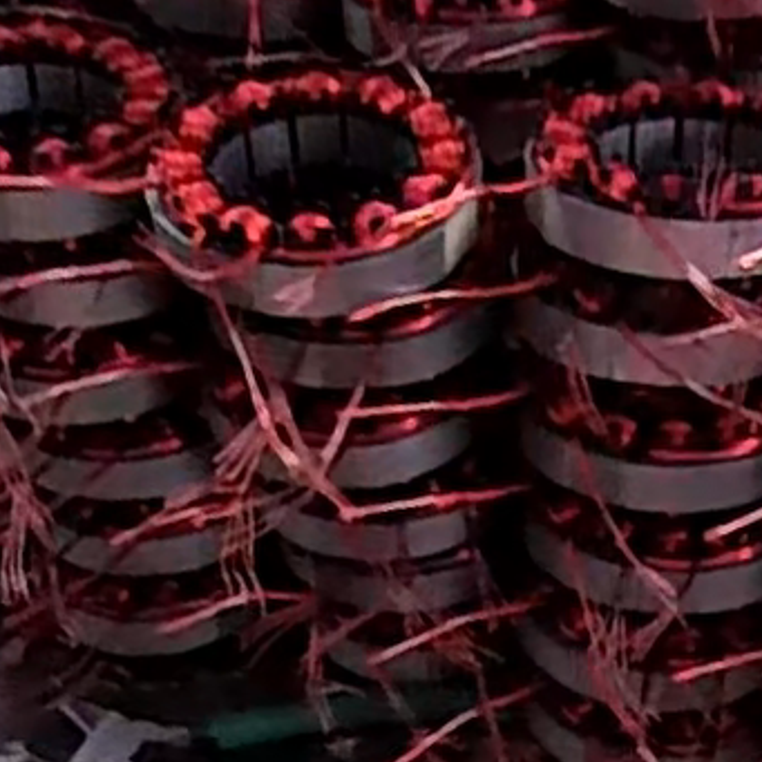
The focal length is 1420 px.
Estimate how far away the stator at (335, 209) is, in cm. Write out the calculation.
Edges: (145, 194), (479, 194)
Physical size: about 8.9 cm
Size in the image = 479 - 145 = 334 px
Distance from the camera = focal length * physical size / size in the image = 1420 * 8.9 / 334 = 37.8 cm
